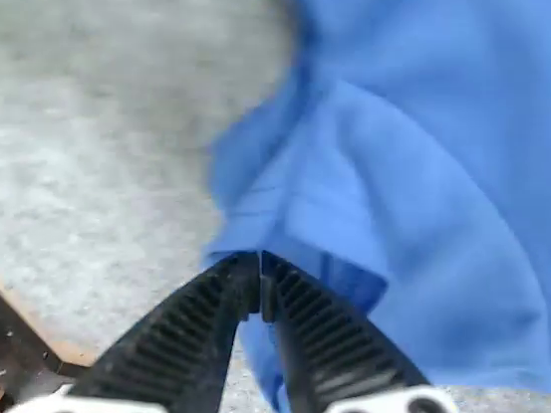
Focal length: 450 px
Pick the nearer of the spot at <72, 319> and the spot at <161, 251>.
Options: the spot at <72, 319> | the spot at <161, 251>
the spot at <161, 251>

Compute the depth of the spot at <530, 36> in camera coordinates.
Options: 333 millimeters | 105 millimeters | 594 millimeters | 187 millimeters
105 millimeters

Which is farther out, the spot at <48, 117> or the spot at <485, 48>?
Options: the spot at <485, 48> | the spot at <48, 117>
the spot at <48, 117>

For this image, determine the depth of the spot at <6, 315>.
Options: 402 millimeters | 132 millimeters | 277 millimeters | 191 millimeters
191 millimeters

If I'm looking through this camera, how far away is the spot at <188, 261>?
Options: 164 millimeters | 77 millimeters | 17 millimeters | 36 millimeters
164 millimeters

